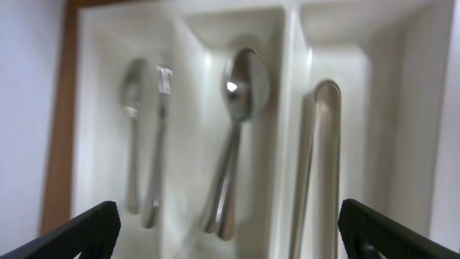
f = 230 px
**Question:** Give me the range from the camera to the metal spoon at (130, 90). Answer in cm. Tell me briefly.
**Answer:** Around 27.6 centimeters.

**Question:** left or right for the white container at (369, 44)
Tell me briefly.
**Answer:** Right.

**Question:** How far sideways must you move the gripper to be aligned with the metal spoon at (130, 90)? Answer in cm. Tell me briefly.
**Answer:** 11.8 centimeters to the left, roughly.

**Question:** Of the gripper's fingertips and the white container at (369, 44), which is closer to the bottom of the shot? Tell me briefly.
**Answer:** The gripper's fingertips are nearer the bottom of the shot than the white container at (369, 44).

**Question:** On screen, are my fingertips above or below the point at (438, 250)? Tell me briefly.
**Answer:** The fingertips appear above the point at (438, 250) in the image.

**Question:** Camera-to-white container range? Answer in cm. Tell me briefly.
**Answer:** The depth is 19.7 centimeters.

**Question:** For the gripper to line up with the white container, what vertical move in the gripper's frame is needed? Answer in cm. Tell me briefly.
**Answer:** Approximately 5.1 centimeters up.

